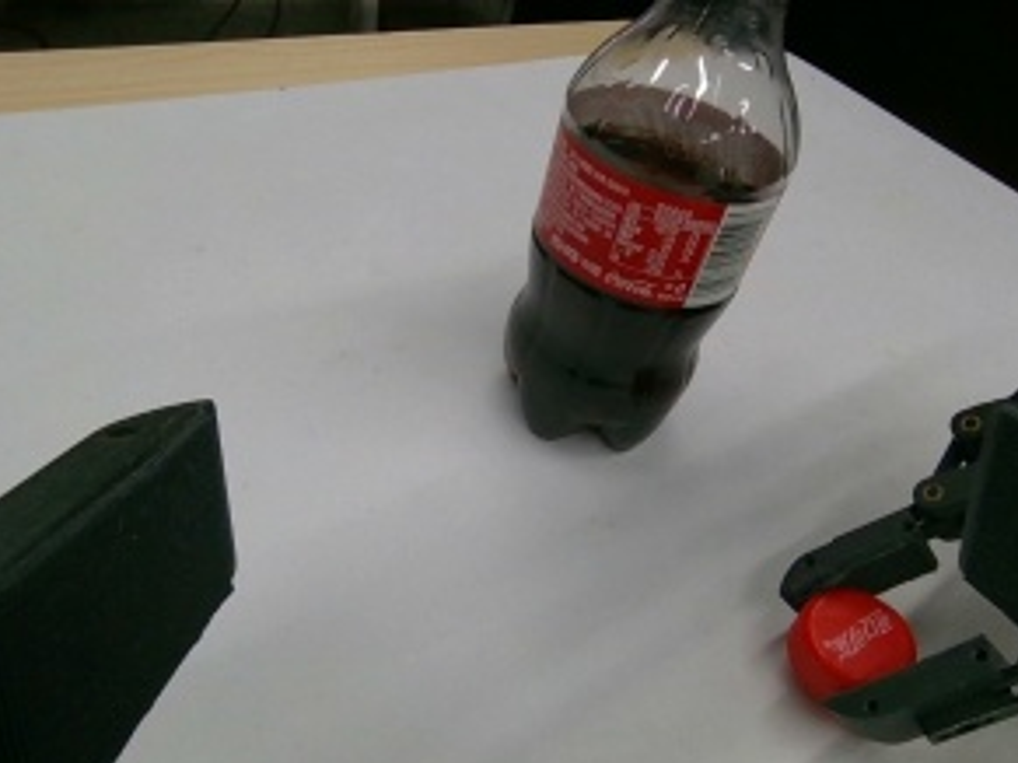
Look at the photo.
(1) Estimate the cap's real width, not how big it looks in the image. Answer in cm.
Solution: about 3.1 centimetres
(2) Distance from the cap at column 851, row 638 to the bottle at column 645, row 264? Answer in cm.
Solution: about 11.1 centimetres
